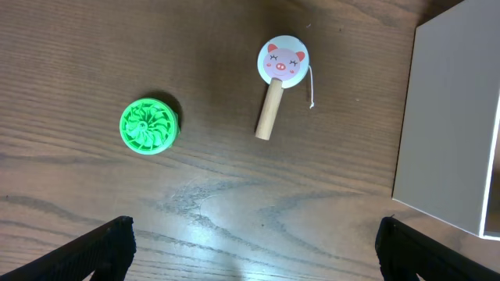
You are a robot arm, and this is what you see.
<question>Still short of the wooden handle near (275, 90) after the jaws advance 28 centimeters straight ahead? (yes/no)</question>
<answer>no</answer>
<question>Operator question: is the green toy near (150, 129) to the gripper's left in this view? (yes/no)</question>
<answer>yes</answer>
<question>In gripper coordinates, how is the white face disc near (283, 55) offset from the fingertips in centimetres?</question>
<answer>right by 3.1 centimeters, up by 4.0 centimeters and forward by 18.2 centimeters</answer>
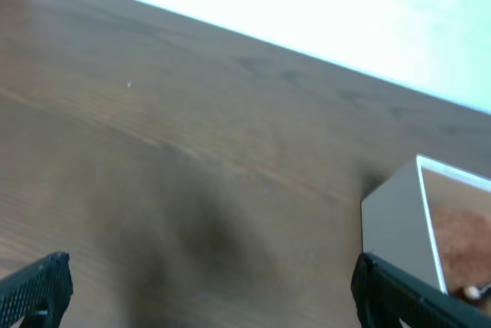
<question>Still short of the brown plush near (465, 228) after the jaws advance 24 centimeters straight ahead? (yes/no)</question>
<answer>no</answer>
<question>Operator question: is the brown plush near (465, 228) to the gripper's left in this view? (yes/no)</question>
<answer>no</answer>
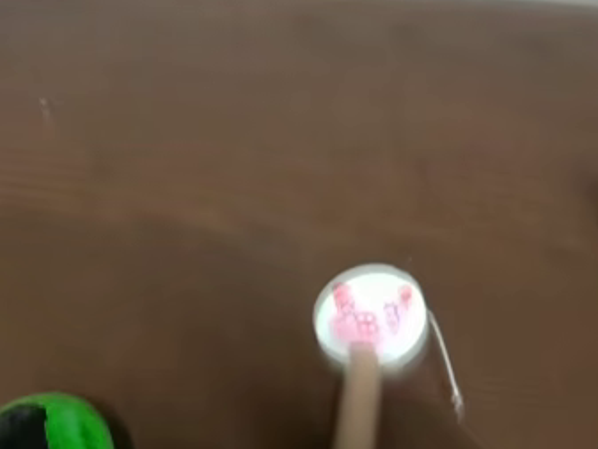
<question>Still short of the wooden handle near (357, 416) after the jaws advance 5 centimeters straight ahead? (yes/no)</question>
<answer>yes</answer>
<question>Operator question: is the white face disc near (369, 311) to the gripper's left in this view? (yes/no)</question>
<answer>no</answer>
